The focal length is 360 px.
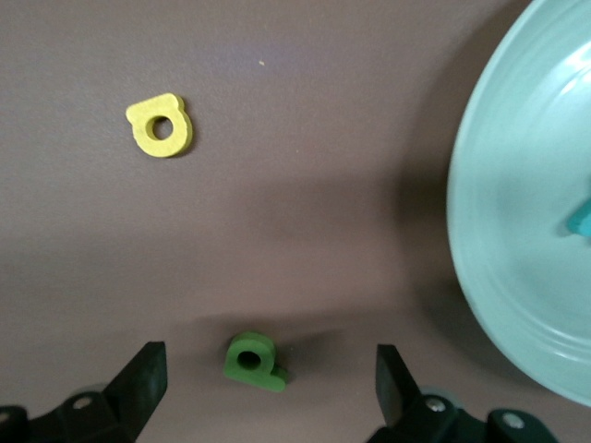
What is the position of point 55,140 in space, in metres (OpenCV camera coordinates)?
(-0.112, -0.038, 0.164)

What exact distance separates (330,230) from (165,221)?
0.257ft

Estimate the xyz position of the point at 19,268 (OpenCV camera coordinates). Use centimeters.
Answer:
(-13.9, 2.3, 17.7)

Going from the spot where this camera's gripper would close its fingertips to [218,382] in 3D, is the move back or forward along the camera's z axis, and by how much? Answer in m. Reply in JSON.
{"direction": "forward", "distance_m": 0.022}

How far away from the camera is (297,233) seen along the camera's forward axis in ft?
0.554

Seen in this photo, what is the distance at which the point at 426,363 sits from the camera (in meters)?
0.179

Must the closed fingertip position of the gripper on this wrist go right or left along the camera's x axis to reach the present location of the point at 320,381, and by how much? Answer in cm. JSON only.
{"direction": "right", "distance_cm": 2.3}

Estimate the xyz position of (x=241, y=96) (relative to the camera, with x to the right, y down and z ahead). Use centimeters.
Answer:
(-2.5, -5.6, 15.8)

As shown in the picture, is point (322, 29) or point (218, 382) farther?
point (218, 382)

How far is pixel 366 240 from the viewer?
6.63 inches

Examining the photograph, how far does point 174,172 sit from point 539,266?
173 mm

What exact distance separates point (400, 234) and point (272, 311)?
7.2 cm

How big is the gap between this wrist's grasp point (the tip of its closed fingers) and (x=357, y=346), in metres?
0.044

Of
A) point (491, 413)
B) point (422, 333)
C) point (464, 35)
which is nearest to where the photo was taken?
point (491, 413)

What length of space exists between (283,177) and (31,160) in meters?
0.119

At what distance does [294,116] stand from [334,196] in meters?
0.040

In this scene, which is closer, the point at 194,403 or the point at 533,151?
the point at 533,151

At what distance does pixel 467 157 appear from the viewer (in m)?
0.138

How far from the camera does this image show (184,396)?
7.40 inches

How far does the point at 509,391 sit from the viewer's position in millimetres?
181

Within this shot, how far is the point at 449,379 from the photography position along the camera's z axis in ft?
0.592

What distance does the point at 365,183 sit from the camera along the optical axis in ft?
0.535

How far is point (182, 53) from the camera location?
0.510 ft

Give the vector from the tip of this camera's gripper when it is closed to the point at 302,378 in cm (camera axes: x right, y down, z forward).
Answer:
(1.3, 2.1, 2.0)

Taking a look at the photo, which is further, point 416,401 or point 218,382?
point 218,382

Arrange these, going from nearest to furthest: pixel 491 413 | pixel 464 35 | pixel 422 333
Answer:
1. pixel 491 413
2. pixel 464 35
3. pixel 422 333

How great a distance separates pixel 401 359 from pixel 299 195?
3.19 inches
